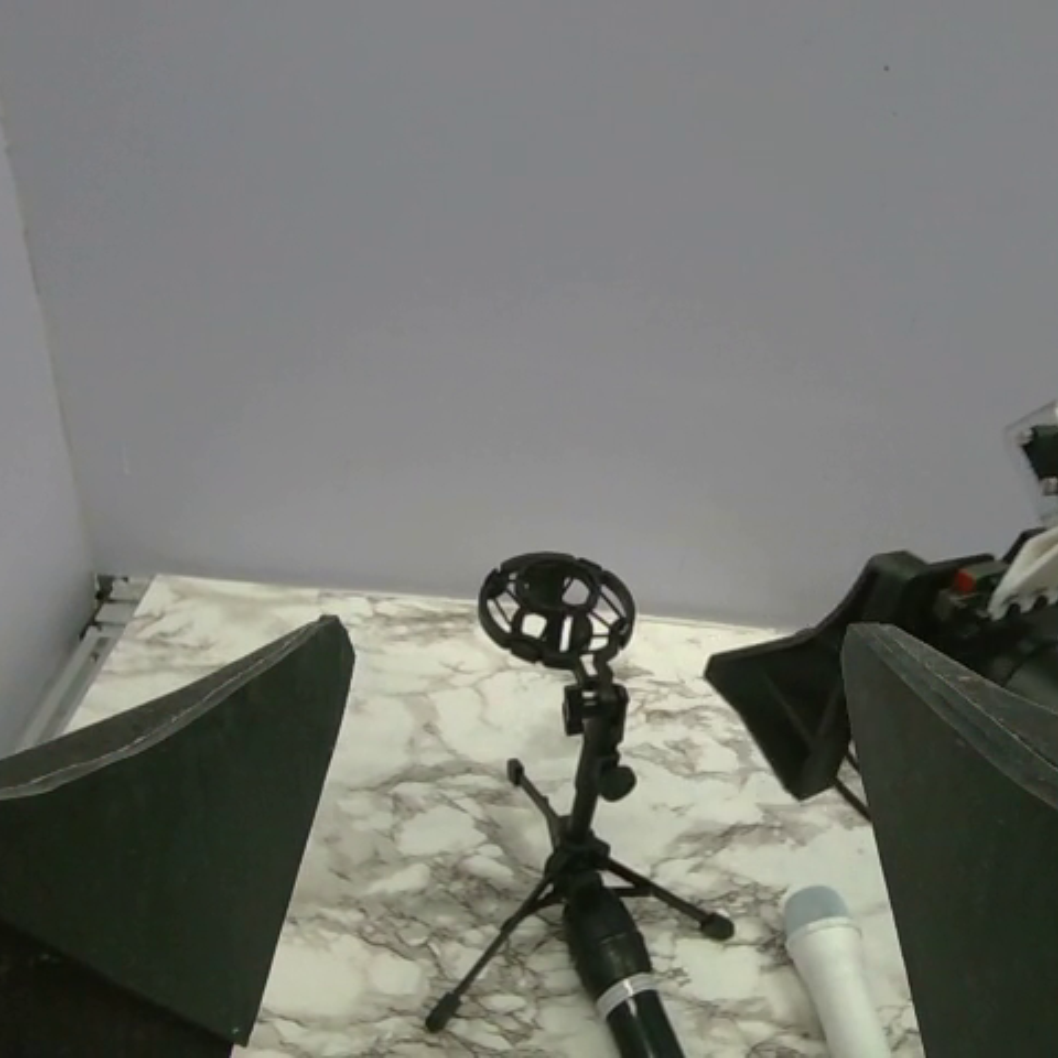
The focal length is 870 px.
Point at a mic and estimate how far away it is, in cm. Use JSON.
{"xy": [821, 935], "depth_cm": 54.2}
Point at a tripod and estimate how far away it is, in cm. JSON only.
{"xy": [536, 583], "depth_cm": 52.9}
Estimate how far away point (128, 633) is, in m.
0.69
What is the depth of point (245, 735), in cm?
10.9
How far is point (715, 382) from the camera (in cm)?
71.0
